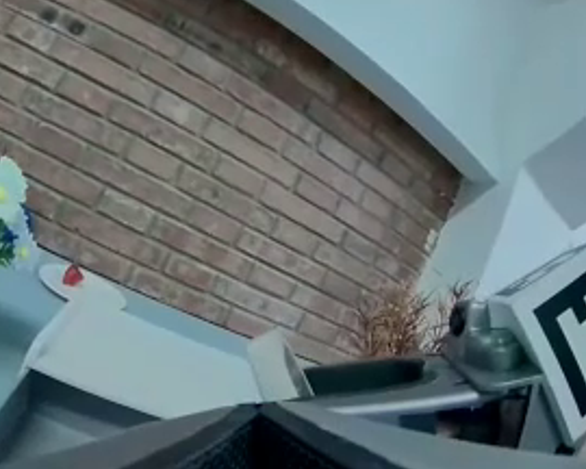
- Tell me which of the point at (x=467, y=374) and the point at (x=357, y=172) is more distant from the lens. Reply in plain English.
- Probably the point at (x=357, y=172).
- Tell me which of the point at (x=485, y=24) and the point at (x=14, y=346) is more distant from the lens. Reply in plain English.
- Probably the point at (x=485, y=24).
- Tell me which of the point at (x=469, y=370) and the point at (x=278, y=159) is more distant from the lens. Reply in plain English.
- Probably the point at (x=278, y=159).
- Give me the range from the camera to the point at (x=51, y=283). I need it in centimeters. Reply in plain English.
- Estimated at 41 cm.
